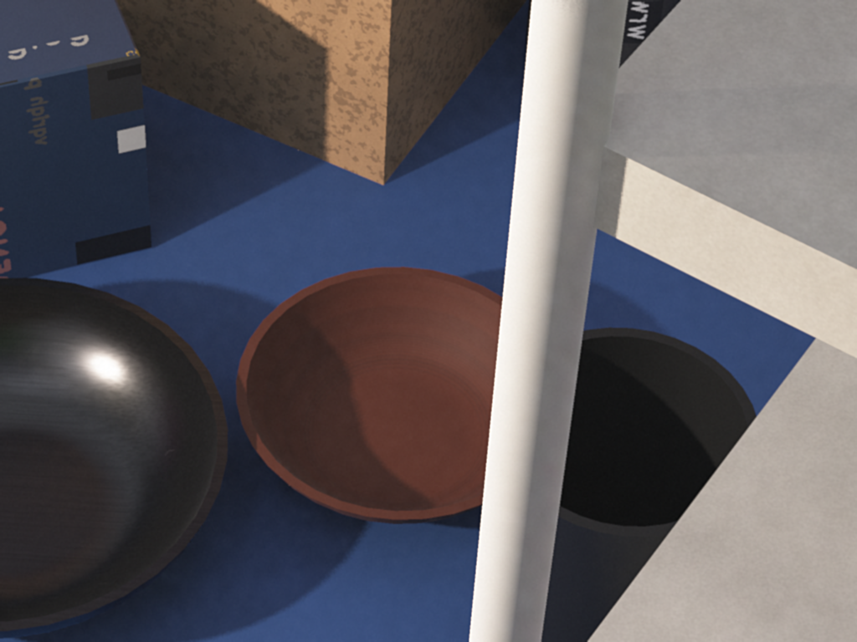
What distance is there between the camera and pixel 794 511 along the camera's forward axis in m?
0.518

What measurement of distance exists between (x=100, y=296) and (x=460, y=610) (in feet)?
0.466

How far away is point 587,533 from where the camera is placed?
0.619 m

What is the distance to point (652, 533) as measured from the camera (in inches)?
24.29

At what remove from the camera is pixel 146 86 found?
0.854 m

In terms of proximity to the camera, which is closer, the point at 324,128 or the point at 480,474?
the point at 480,474

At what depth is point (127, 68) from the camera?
74.5 centimetres

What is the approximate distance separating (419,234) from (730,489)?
1.011 ft

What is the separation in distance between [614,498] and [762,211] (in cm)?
36.7

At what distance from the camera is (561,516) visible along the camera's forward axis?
2.032 ft

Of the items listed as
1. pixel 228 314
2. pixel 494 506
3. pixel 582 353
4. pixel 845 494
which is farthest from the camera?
pixel 228 314

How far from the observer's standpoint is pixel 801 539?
20.19 inches

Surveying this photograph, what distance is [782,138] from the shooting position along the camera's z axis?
34.8 centimetres

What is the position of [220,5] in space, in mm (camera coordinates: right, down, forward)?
(-66, -100, 808)

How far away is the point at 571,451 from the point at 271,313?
0.118 meters

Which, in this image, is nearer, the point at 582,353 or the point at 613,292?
the point at 582,353

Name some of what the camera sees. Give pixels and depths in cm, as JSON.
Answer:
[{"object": "bowl", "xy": [377, 393], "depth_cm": 76.6}]

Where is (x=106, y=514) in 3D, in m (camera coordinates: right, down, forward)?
(-0.093, 0.056, 0.733)
